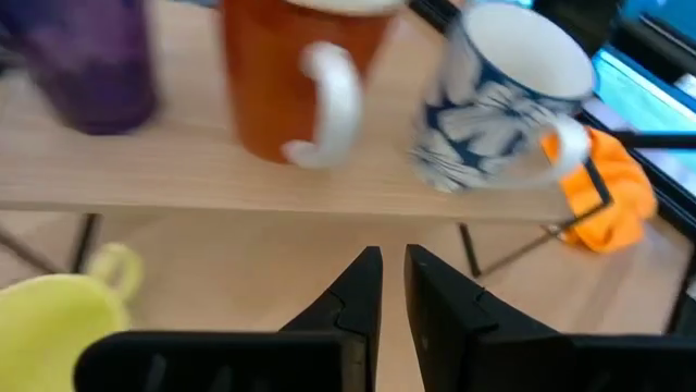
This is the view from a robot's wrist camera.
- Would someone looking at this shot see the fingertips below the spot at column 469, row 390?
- No.
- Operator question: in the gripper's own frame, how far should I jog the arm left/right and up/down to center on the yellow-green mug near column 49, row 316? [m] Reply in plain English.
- The alignment correction needed for the yellow-green mug near column 49, row 316 in the tool frame is 0.206 meters to the left and 0.092 meters down.
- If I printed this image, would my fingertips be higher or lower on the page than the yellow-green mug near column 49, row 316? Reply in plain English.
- In the image, the fingertips appear higher than the yellow-green mug near column 49, row 316.
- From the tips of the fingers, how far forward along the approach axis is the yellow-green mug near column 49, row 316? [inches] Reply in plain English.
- Projected onto the approach axis, the distance from the fingertips to the yellow-green mug near column 49, row 316 comes to 3.5 inches.
